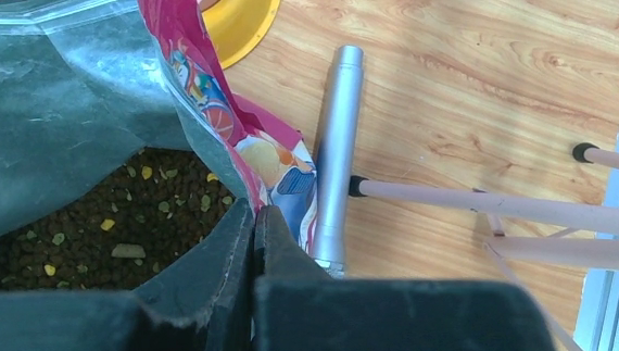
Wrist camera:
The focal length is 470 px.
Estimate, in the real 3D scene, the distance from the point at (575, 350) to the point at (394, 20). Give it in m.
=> ~0.324 meters
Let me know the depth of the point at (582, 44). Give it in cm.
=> ~50.1 centimeters
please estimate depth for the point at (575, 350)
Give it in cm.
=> ~33.6 centimeters
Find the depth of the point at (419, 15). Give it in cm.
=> ~47.9 centimeters
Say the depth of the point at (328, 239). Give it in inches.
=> ~15.9 inches
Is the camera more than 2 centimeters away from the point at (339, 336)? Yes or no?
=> Yes
